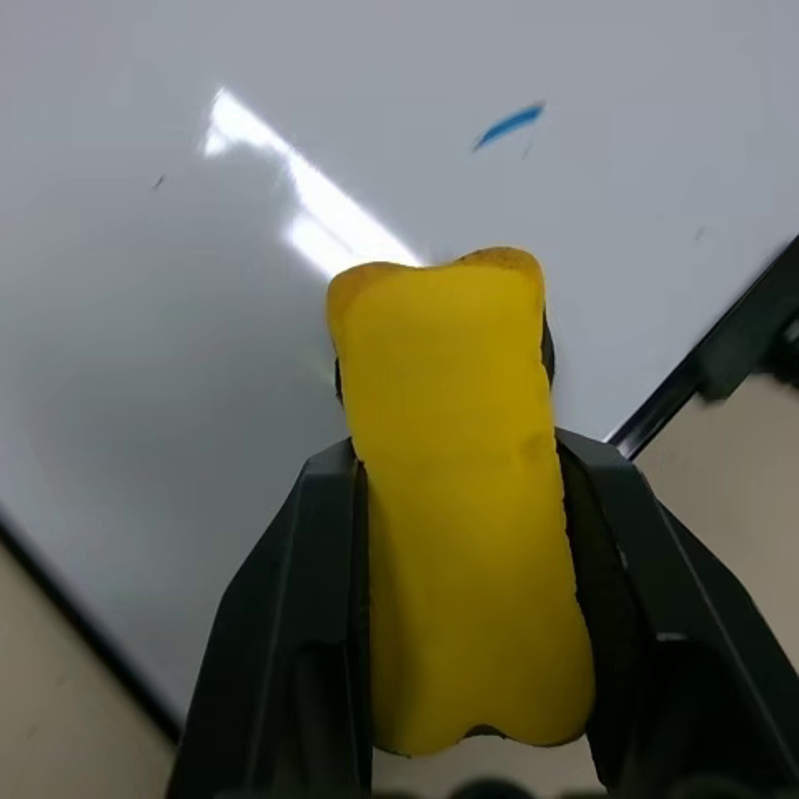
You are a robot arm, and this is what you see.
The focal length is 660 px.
the eraser at (466, 501) how wide 2.4 cm.
